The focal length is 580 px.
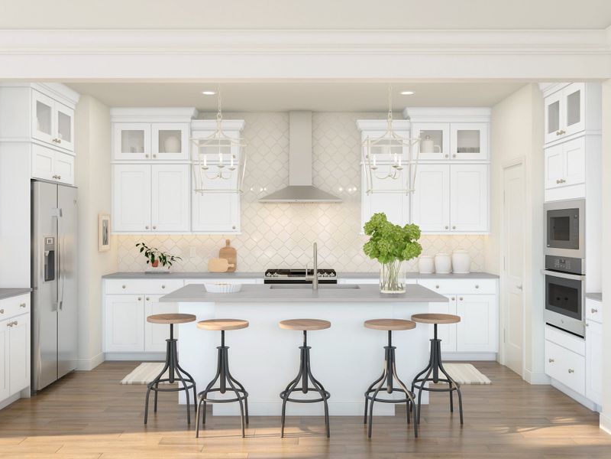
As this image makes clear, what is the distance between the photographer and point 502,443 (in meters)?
3.85

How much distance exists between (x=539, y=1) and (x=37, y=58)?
3312 millimetres

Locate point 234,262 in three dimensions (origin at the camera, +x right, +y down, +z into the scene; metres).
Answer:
(-0.85, 0.39, 6.80)

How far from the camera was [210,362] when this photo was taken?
4.49 metres

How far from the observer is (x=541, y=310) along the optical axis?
5346mm

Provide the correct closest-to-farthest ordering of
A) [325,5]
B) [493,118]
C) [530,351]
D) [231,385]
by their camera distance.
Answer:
1. [325,5]
2. [231,385]
3. [530,351]
4. [493,118]

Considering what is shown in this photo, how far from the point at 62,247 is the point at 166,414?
194 centimetres

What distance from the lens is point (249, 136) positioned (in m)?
6.90

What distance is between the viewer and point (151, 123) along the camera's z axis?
6.57 m

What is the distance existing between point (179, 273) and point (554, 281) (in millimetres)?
3983

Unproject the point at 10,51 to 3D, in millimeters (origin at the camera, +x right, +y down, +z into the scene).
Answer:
(-2011, -1209, 3907)

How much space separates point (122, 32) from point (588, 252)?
3865 mm

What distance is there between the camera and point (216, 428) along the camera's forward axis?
4138 mm

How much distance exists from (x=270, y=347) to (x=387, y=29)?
8.13 ft

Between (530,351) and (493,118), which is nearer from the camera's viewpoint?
(530,351)

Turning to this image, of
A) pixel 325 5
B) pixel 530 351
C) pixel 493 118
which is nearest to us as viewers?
pixel 325 5

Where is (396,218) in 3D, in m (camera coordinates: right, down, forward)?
(1.05, -0.13, 6.62)

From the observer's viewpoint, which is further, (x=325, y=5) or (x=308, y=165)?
(x=308, y=165)

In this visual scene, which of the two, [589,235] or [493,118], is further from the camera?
[493,118]

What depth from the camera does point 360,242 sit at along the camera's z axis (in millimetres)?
6933

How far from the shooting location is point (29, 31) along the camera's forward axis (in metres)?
3.87

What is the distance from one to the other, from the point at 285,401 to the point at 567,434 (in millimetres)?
1987

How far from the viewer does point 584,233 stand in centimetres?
459
